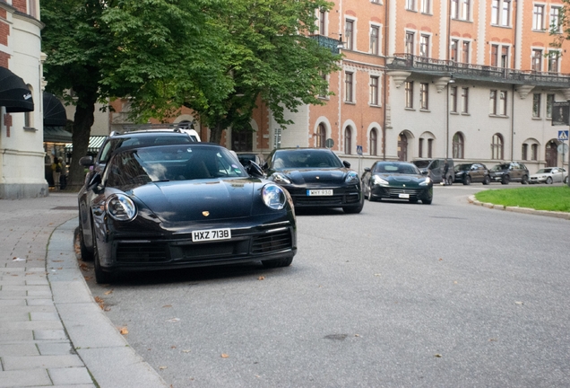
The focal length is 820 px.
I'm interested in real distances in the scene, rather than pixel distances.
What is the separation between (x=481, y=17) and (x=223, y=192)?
65.0 metres

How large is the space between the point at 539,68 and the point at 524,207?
174 feet

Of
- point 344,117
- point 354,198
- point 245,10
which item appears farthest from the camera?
point 344,117

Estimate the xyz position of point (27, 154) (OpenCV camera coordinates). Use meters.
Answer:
(-8.47, -1.31, 26.86)

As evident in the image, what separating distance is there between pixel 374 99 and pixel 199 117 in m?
15.7

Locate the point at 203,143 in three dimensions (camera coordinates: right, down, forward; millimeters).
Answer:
(-964, -602, 9711)

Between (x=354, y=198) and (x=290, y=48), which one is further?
(x=290, y=48)

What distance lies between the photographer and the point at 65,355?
480 centimetres

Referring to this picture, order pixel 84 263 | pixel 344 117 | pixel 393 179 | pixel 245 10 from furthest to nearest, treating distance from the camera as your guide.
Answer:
1. pixel 344 117
2. pixel 245 10
3. pixel 393 179
4. pixel 84 263

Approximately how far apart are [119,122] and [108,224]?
170ft

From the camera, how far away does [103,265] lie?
776 cm

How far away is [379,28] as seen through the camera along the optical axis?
62.5m

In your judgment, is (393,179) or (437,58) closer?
(393,179)

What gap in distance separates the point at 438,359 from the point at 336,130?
53.7 metres

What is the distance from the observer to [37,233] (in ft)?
41.1

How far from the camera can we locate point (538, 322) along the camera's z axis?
5766mm

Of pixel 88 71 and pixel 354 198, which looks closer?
pixel 354 198

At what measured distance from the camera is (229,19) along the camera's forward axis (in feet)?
157

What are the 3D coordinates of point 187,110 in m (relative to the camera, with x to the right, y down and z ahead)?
(-6.83, -5.89, 57.41)

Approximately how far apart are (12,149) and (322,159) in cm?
1202

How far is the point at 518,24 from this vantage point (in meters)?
71.4

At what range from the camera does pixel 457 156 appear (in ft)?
220

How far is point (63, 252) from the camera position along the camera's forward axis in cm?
982
